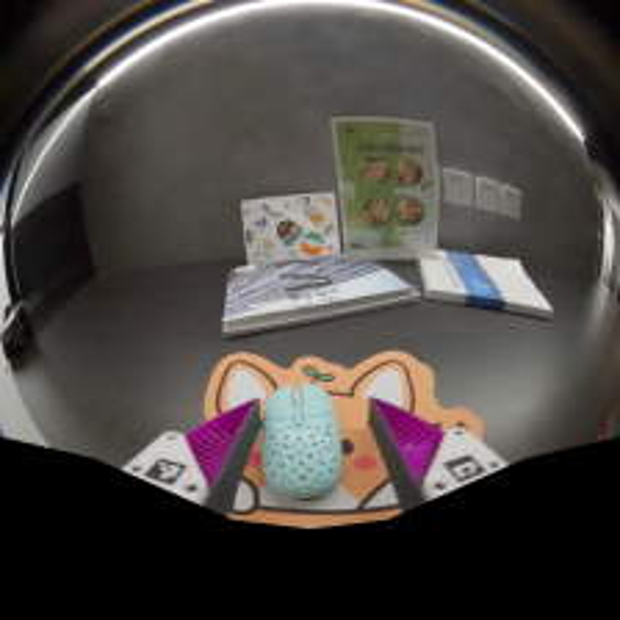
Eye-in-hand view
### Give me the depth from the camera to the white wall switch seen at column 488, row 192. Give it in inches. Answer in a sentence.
The distance between the lens and the white wall switch seen at column 488, row 192 is 17.7 inches.

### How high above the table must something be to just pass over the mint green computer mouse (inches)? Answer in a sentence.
The top of the mint green computer mouse is 1.7 inches above the table.

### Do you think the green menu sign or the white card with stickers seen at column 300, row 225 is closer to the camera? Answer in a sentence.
For the green menu sign versus the white card with stickers seen at column 300, row 225, closer to the camera is the green menu sign.

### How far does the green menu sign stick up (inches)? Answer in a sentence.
The green menu sign stands 12.2 inches high.

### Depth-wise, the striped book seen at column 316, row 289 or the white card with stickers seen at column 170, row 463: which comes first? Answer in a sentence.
Of the striped book seen at column 316, row 289 and the white card with stickers seen at column 170, row 463, the one in front from the camera's view is the white card with stickers.

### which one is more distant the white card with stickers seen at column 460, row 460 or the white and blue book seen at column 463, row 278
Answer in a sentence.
Between the white card with stickers seen at column 460, row 460 and the white and blue book seen at column 463, row 278, the object deeper in the scene is the white and blue book.

